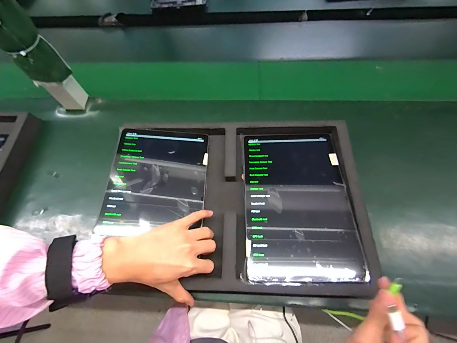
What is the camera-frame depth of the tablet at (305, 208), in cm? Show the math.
Opposite edges: (307, 134), (307, 283)
True span parallel to the image plane ≈ 24.2 cm
Span in the image = 283 − 134 = 149 px
Focal length ≈ 220 px
Depth = focal length × true span ÷ span in the image = 220 × 24.2 ÷ 149 = 35.7 cm
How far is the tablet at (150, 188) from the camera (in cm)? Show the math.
Opposite edges: (106, 183), (205, 183)
True span parallel to the image plane ≈ 17.6 cm
Span in the image = 205 − 106 = 99 px
Depth = focal length × true span ÷ span in the image = 220 × 17.6 ÷ 99 = 39.1 cm
